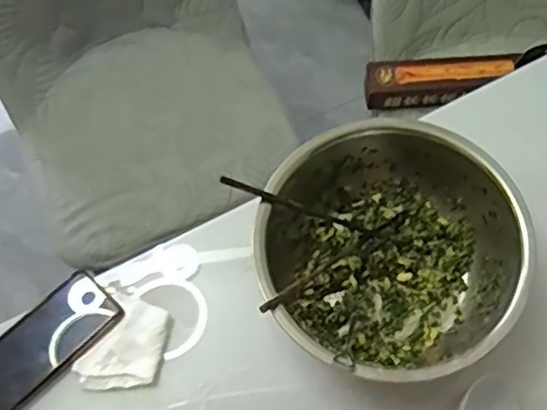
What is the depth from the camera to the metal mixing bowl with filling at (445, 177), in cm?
64.3
